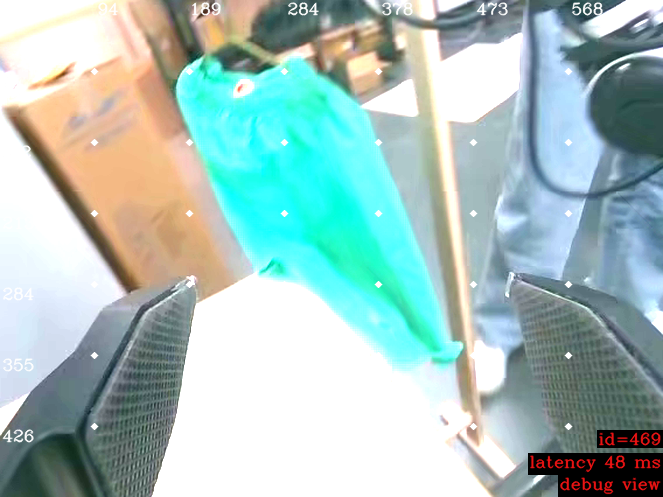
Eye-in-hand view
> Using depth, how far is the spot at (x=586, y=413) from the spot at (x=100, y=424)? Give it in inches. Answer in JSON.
{"result_in": 2.9}
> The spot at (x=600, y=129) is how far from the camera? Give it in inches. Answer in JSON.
{"result_in": 12.0}
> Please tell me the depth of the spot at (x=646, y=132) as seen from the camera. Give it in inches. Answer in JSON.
{"result_in": 11.3}
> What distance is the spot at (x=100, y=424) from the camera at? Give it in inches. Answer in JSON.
{"result_in": 2.4}
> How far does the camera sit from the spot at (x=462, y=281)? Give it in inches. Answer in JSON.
{"result_in": 29.0}
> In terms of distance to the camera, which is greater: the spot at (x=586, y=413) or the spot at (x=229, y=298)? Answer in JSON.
{"result": "spot at (x=229, y=298)"}
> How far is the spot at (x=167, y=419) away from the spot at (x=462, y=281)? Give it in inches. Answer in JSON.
{"result_in": 27.4}
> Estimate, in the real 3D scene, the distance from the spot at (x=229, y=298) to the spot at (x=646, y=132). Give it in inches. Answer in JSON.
{"result_in": 14.7}
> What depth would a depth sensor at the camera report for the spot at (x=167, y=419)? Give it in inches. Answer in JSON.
{"result_in": 3.2}
